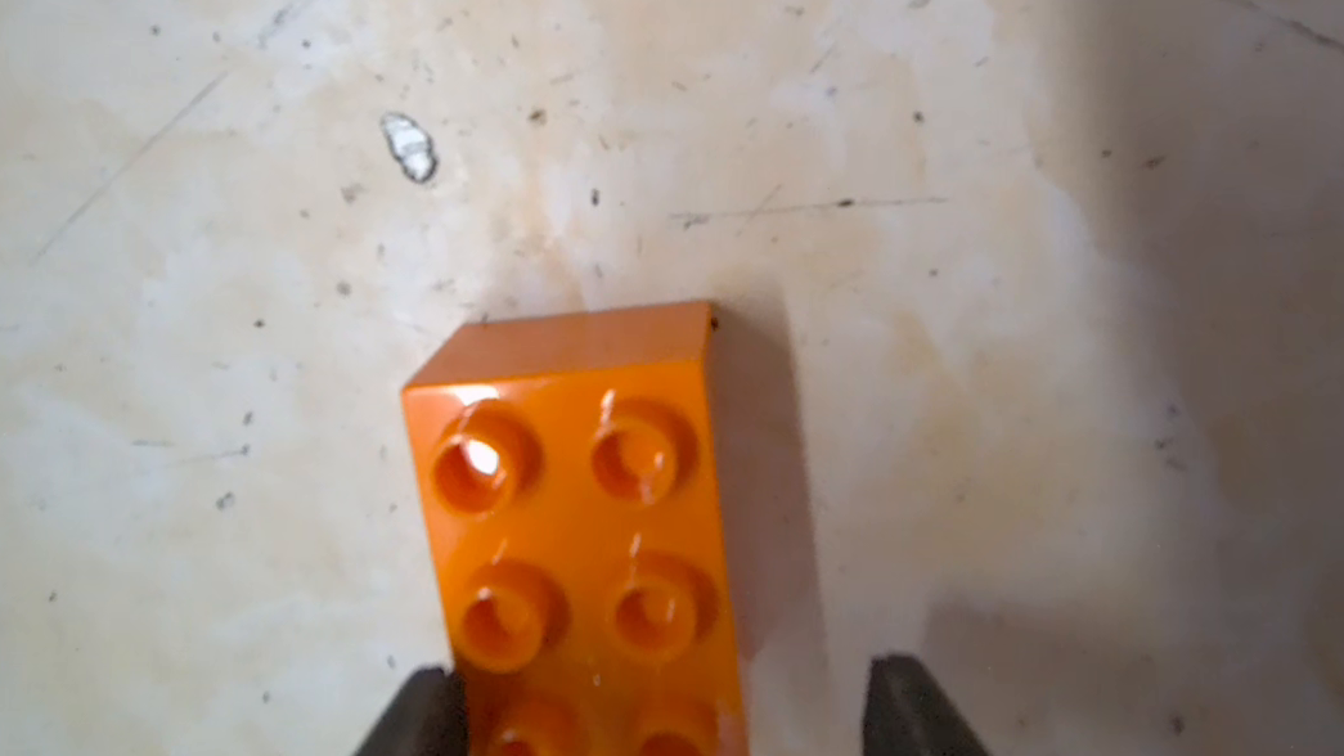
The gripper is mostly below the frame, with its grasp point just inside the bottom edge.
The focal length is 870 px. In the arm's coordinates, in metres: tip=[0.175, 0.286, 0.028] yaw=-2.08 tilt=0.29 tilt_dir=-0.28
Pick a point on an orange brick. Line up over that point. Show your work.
Orange brick: pixel (585, 549)
Spot straight below the gripper: (654, 745)
Error right in the image: about -0.008 m
Error up in the image: about 0.022 m
Image right, in the arm's axes = (cos(yaw), sin(yaw)) = (cos(-2.08), sin(-2.08)) = (-0.487, -0.873)
Image up, in the arm's axes = (-sin(yaw), cos(yaw)) = (0.873, -0.487)
Move = error right * image right + error up * image up = -0.008 * (-0.487, -0.873) + 0.022 * (0.873, -0.487) = (0.023, -0.004) m
Goal = tip + move = (0.175, 0.286) + (0.023, -0.004) = (0.198, 0.282) m
Length of the move = sqrt(0.023^2 + (-0.004)^2) = 0.023 m
Lined up before moving (within 0.02 m)? 0.023 >= 0.02, so no
